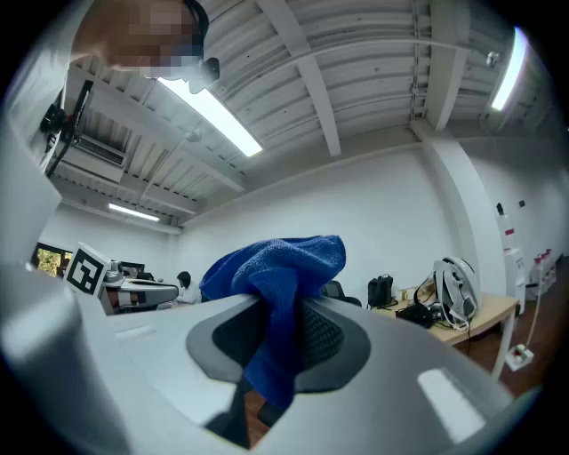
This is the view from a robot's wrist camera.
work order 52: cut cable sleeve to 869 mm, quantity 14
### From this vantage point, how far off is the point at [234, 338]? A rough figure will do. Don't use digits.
Sixty-two millimetres.

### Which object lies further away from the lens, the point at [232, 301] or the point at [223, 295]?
The point at [223, 295].

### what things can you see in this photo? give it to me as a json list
["cloth", "gripper jaws", "backpack", "table", "black and white marker", "ceiling lights", "power strip", "person at the back", "person leaning in at the top"]

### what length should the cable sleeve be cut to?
the cable sleeve should be cut to 869 mm.

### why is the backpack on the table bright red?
it's not red, it's whitish grey and black

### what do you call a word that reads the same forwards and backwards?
a palindrome

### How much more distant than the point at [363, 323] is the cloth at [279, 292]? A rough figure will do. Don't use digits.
Thirty-six millimetres.

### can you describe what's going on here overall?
a gripper is holding up a crumpled blue cloth in a white room with exposed ceiling beams and long lights. there's a table with bags and cables on the right, and some equipment with a square marker on the left. someone leans in at the top left, and another person is further back.

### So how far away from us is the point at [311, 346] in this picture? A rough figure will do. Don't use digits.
Seventy-five millimetres.

